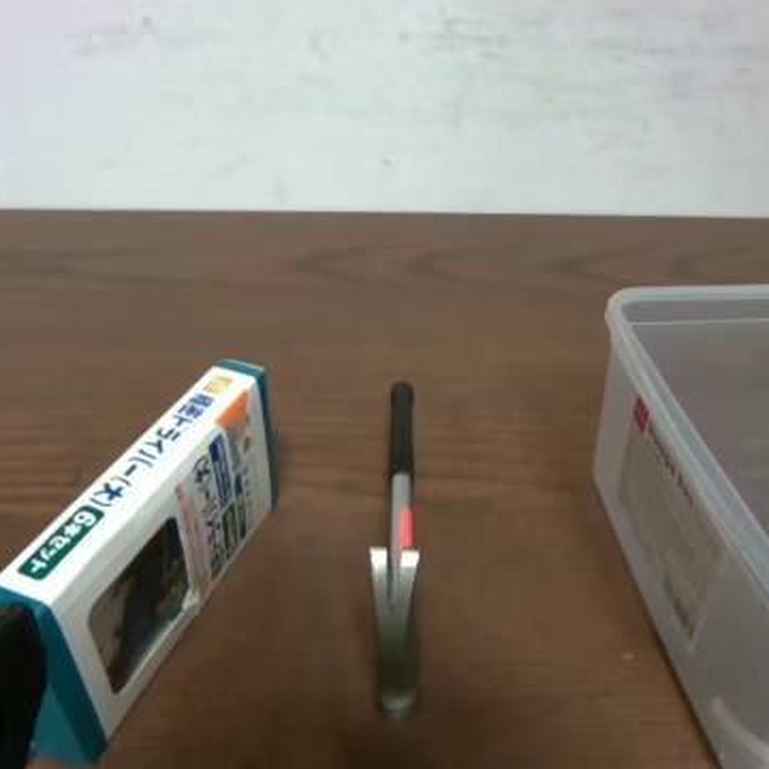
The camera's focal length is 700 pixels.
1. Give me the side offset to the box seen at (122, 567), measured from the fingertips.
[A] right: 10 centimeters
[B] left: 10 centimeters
B
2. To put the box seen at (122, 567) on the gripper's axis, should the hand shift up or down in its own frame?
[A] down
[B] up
A
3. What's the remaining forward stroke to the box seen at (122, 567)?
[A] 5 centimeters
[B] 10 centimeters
B
